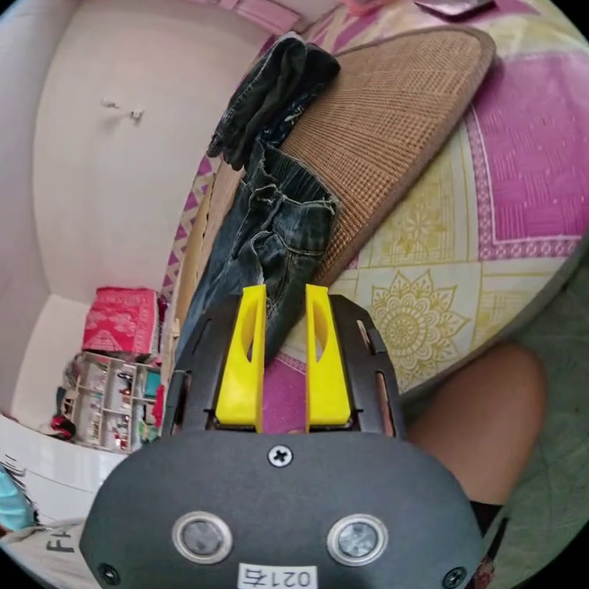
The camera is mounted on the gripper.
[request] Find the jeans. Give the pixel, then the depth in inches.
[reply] 277,235, 11.7 inches
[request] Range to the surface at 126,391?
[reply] 84.7 inches
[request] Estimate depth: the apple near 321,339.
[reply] not visible
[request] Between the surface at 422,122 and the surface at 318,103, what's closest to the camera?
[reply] the surface at 422,122
